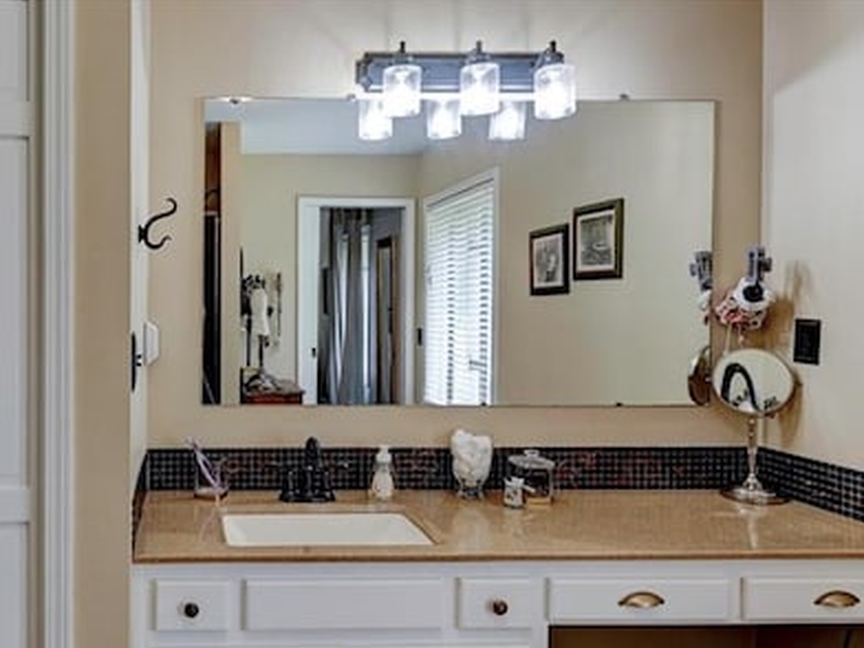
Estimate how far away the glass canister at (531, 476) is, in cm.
310.9
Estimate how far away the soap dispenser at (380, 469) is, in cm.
317.4
